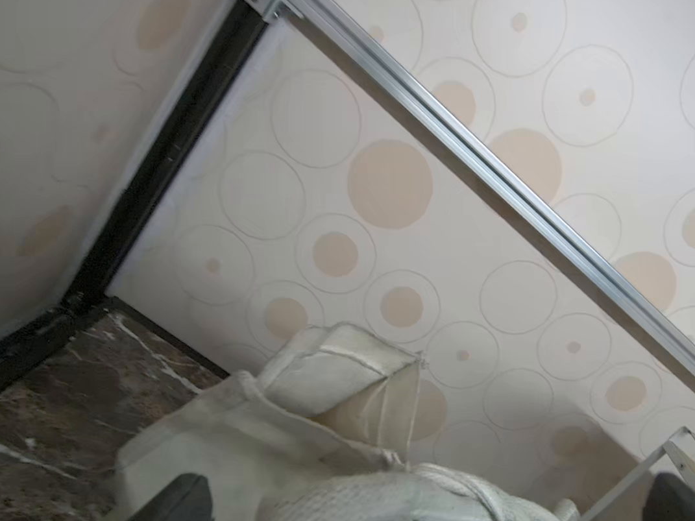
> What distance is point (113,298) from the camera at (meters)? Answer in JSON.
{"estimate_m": 0.621}
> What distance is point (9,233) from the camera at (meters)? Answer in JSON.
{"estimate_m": 0.425}
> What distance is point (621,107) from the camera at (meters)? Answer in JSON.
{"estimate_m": 0.455}
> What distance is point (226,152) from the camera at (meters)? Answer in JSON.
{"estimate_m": 0.551}
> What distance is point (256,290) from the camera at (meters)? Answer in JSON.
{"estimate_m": 0.609}
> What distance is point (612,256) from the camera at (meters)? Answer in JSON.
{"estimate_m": 0.514}
